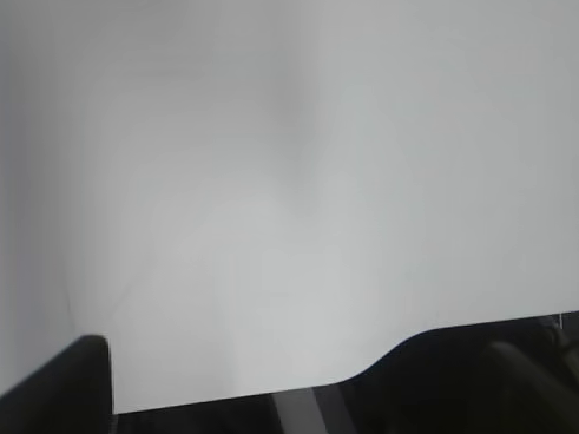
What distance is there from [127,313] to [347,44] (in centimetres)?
18.5

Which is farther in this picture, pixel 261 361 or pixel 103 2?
pixel 261 361

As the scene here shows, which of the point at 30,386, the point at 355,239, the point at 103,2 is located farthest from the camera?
the point at 355,239

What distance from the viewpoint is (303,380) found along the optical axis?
1.085 feet

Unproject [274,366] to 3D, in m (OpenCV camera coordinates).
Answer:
(-0.009, 0.084, 0.327)

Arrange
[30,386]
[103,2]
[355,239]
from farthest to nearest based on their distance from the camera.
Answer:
[355,239], [103,2], [30,386]

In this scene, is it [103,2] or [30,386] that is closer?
[30,386]

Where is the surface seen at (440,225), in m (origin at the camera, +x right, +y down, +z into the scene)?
(0.084, 0.005, 0.322)

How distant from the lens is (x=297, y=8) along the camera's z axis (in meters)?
0.30

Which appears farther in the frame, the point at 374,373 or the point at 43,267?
the point at 374,373

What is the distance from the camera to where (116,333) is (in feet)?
1.04

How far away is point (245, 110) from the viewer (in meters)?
0.30

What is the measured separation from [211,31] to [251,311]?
0.15 m

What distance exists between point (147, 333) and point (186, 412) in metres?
0.10

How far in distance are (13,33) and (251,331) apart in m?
0.20

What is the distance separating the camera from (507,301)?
13.10 inches

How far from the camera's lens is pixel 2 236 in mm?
303

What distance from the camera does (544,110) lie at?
317 millimetres

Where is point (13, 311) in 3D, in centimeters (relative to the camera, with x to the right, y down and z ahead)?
(-14.6, 5.0, 31.0)

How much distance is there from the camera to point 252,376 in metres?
0.33

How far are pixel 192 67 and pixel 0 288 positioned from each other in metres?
0.15

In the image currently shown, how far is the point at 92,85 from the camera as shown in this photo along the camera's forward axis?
0.29m

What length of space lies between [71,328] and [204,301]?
0.07 m
